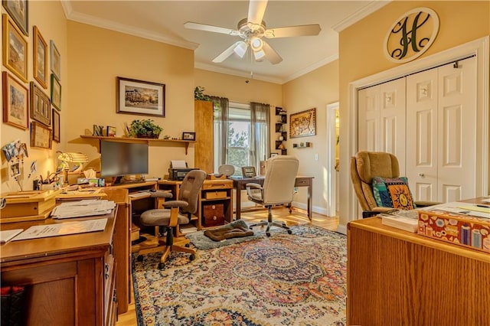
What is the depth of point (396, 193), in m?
2.008
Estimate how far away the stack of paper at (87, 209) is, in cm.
113.2
